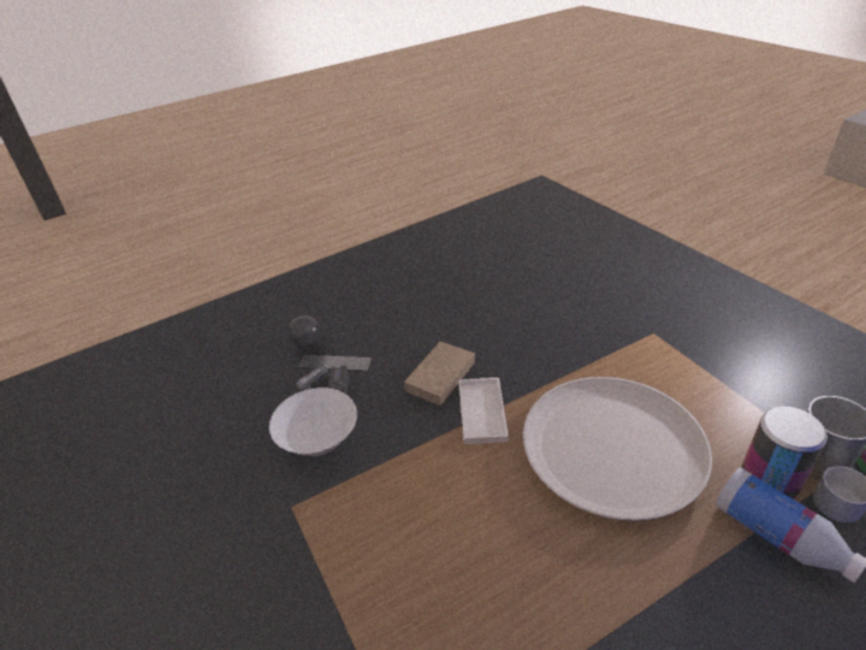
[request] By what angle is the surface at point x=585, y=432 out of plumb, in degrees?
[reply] 90
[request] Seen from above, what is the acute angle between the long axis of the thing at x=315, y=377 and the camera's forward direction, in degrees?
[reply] 43
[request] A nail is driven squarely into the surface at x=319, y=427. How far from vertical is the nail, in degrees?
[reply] 0
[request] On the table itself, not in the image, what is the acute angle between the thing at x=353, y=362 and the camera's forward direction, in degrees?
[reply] 80
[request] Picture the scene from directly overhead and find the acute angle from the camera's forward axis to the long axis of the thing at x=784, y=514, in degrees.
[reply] 38
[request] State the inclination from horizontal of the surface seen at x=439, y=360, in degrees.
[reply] 0
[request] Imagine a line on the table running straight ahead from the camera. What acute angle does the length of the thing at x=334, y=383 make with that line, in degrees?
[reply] 0
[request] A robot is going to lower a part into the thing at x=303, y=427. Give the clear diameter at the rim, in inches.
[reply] 5
